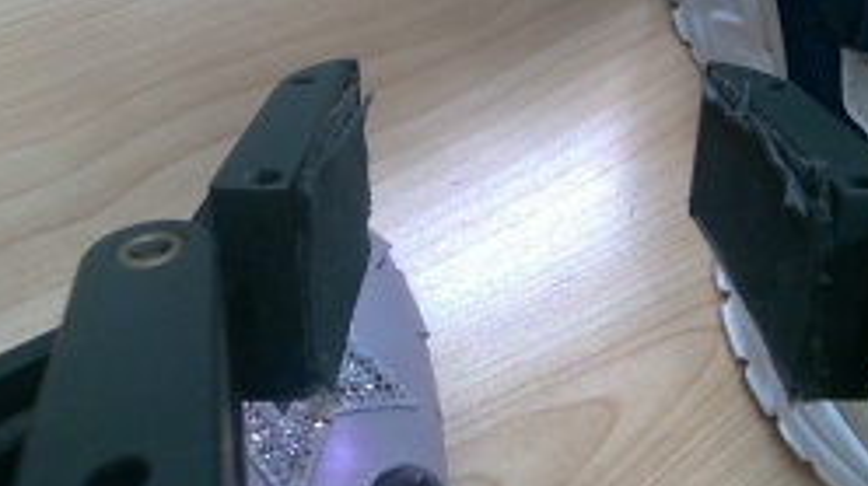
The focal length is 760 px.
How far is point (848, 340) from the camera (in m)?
0.08
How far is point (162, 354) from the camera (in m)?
0.06
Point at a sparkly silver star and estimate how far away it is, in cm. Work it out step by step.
Position in the image: (285, 431)
Opposite edges: (261, 468), (380, 360)
Apparent size = √((380 - 261)² + (468 - 360)²) = 161 px
Actual size ≈ 2.9 cm
Depth = focal length × actual size / apparent size = 760 × 2.9 / 161 = 13.7 cm
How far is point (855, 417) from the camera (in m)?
0.18
